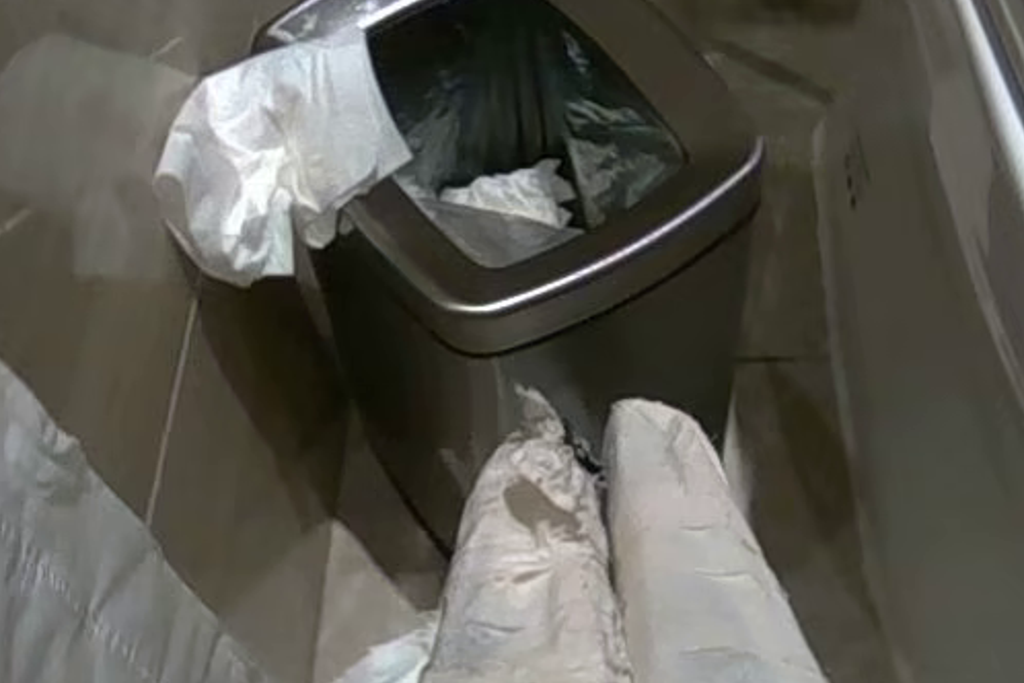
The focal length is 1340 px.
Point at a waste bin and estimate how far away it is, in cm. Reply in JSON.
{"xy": [488, 305], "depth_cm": 56.7}
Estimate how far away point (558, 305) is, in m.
0.574
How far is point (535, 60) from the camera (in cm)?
70.2
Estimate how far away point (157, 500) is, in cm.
57.0
